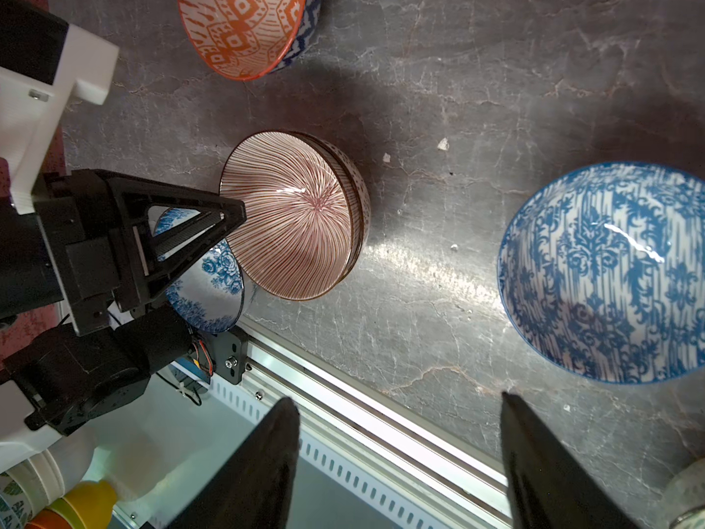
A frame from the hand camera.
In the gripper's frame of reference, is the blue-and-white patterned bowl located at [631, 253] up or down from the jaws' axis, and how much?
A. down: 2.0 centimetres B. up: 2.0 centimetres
A.
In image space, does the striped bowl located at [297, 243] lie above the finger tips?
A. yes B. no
A.
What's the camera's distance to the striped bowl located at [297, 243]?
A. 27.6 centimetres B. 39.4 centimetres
A.
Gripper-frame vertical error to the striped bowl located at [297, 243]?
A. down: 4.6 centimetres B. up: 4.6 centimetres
A.
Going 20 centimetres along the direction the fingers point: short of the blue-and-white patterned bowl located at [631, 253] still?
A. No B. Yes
A.
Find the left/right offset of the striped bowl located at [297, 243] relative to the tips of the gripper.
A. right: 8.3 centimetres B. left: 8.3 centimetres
B.
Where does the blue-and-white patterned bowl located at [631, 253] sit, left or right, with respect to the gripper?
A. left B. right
B.
